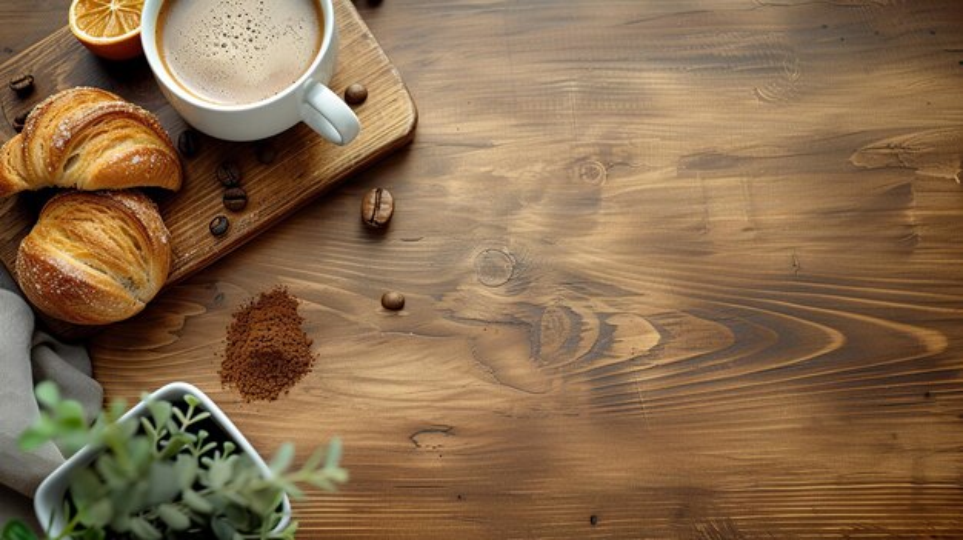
The baked pastry near (94, 256): how wide? In centimeters, please. Just the number. 7.0
What's the minimum gripper opening that fits around the pile of ground coffee near (266, 346)? In centimeters, please. Just the number. 4.2
The pile of ground coffee near (266, 346) — depth? In centimeters, please. Just the number. 71.8
